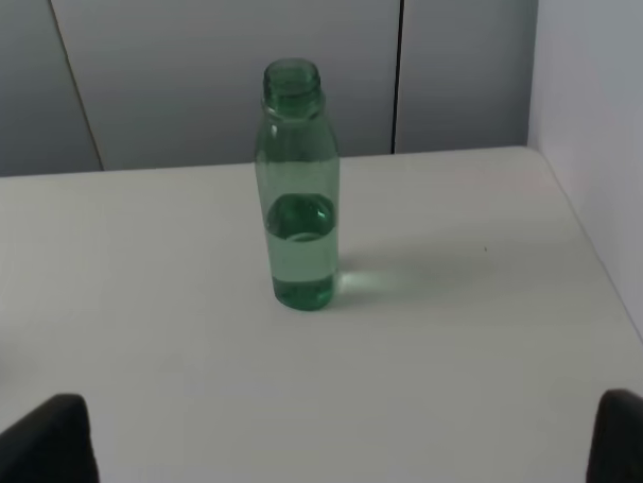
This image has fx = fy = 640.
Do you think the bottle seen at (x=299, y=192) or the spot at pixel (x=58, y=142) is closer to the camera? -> I'd say the bottle seen at (x=299, y=192).
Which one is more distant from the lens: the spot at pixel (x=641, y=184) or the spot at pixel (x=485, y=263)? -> I'd go with the spot at pixel (x=485, y=263).
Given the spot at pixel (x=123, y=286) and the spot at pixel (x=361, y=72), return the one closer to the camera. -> Should be the spot at pixel (x=123, y=286).
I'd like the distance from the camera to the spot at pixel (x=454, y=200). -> The depth is 708 millimetres.
